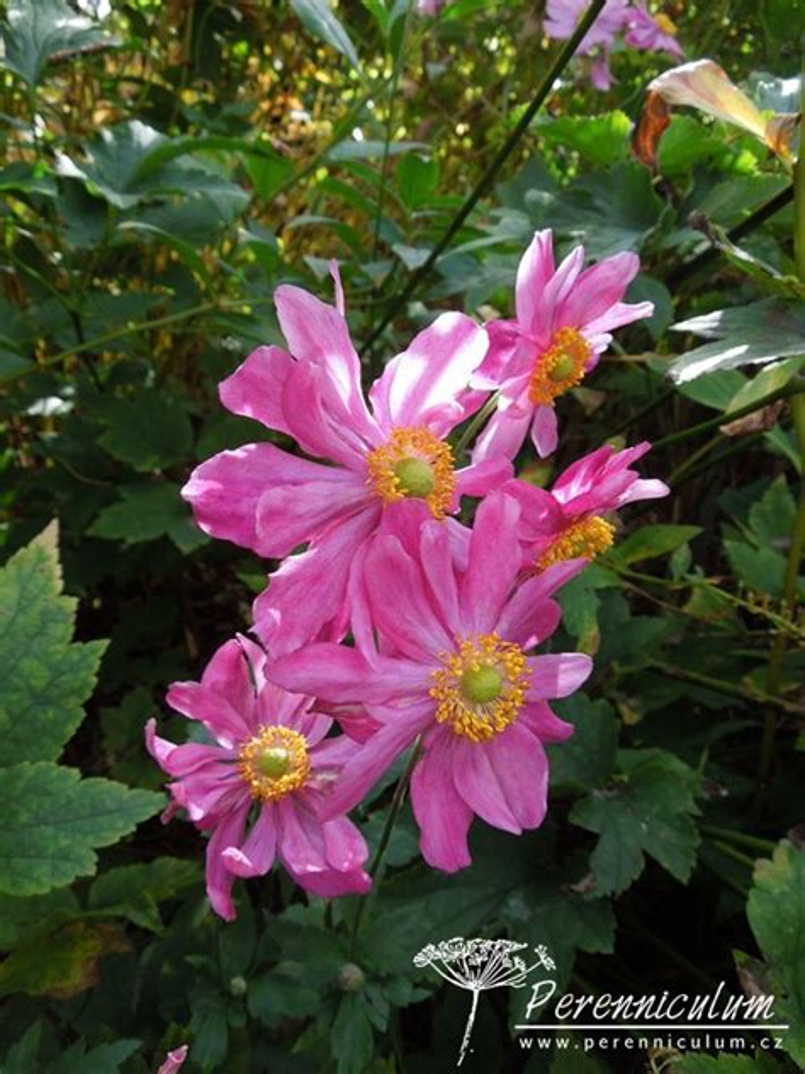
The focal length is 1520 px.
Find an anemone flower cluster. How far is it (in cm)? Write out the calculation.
Position in the image: (396, 578)
Edges: (233, 915), (544, 231)
Size in pixels = √((544 − 233)² + (915 − 231)²) = 751 px
Real size ≈ 14.1 cm
Distance = focal length × real size ÷ size in pixels = 1520 × 14.1 ÷ 751 = 28.5 cm
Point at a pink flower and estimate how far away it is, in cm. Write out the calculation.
Position in the image: (452, 680)
Edges: (452, 870), (493, 493)
Size in pixels = √((493 − 452)² + (870 − 493)²) = 379 px
Real size ≈ 7.1 cm
Distance = focal length × real size ÷ size in pixels = 1520 × 7.1 ÷ 379 = 28.5 cm
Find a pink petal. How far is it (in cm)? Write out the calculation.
Position in the image: (325, 350)
Edges: (287, 286), (371, 437)
Size in pixels = √((371 − 287)² + (437 − 286)²) = 173 px
Real size ≈ 3.2 cm
Distance = focal length × real size ÷ size in pixels = 1520 × 3.2 ÷ 173 = 28.1 cm
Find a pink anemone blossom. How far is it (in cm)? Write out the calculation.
Position in the image: (345, 454)
Edges: (257, 627), (444, 315)
Size in pixels = √((444 − 257)² + (627 − 315)²) = 364 px
Real size ≈ 6.8 cm
Distance = focal length × real size ÷ size in pixels = 1520 × 6.8 ÷ 364 = 28.4 cm
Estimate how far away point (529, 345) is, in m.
0.307
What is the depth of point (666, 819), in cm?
36.5
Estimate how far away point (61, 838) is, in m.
0.314
